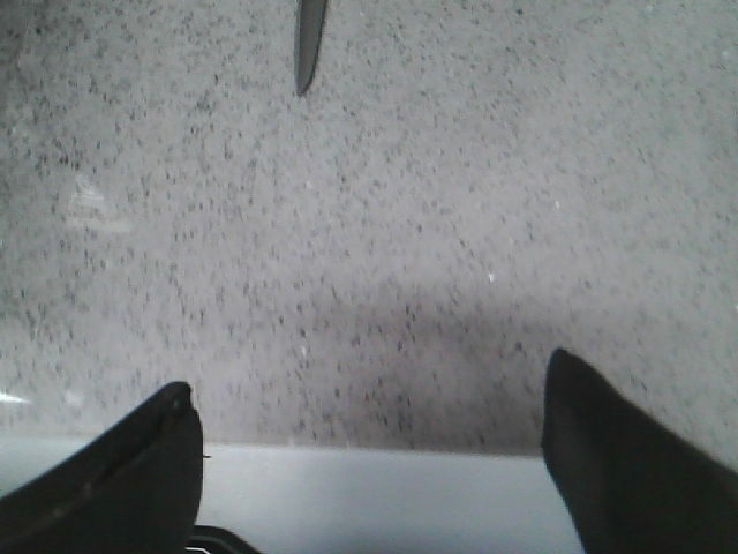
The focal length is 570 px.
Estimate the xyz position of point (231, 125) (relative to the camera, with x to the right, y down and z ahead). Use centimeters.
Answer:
(-6.2, -6.4, 26.3)

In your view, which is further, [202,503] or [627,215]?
[627,215]

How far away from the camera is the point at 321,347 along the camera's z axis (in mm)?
241

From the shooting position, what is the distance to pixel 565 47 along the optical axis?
0.297m

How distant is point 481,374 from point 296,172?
0.122 meters

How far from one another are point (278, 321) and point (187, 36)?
144mm

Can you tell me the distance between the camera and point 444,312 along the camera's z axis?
0.252 m

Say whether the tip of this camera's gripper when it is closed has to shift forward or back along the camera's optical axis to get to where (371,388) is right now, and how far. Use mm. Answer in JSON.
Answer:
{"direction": "forward", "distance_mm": 123}

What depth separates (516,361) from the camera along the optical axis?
0.250 meters

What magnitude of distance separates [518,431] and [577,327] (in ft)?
0.178

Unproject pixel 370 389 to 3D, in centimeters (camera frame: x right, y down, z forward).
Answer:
(0.2, 5.3, 23.9)

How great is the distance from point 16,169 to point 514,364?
23.1 cm

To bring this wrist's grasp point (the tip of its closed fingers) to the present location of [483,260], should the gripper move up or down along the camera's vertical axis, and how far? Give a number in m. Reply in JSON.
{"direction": "up", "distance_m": 0.033}

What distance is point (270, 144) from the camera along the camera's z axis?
0.263m

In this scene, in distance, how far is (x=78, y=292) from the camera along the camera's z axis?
0.235 metres

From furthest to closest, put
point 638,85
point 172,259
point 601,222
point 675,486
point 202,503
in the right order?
point 638,85 → point 601,222 → point 172,259 → point 202,503 → point 675,486

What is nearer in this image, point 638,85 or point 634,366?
point 634,366

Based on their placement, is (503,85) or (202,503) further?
(503,85)

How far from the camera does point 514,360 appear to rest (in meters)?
0.250

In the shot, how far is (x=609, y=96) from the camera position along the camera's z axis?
292mm

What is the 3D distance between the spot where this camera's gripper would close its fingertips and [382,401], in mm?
125

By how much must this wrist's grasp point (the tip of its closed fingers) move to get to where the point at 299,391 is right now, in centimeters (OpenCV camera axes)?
(-3.1, 2.1, 11.9)

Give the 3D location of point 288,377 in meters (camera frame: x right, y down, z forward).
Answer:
(-0.032, 0.048, 0.237)

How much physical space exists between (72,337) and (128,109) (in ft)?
0.342

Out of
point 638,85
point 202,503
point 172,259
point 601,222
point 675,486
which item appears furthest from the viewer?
point 638,85

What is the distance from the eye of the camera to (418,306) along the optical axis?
25.1 cm

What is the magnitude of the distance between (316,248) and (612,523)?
180 millimetres
